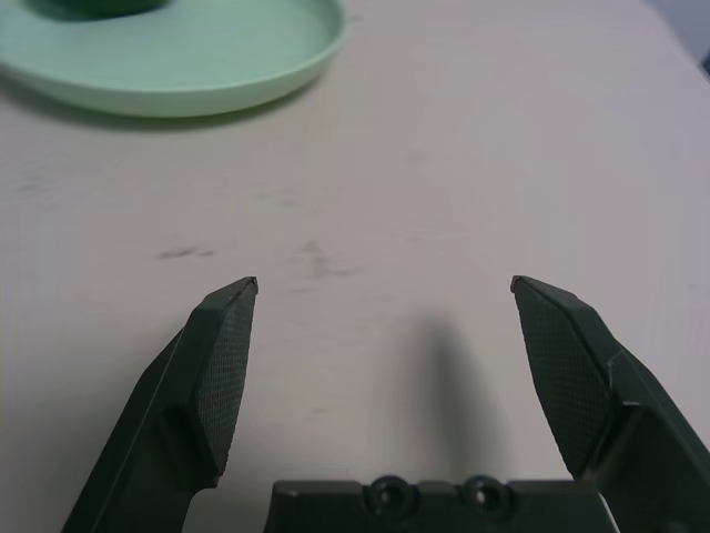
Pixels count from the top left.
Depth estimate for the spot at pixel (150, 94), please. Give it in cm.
About 18.2cm.
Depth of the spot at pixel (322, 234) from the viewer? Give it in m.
Around 0.185m.
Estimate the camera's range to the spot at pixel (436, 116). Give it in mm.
254mm from the camera.
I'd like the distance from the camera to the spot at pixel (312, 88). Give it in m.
It's 0.254m away.
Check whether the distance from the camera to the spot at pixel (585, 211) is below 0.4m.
yes
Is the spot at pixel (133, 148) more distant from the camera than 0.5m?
no
